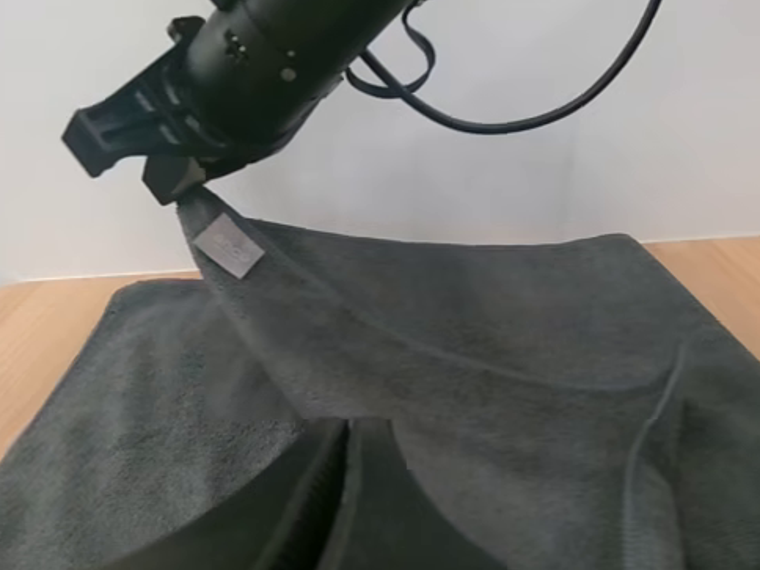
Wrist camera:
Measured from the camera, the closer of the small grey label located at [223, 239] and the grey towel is the grey towel.
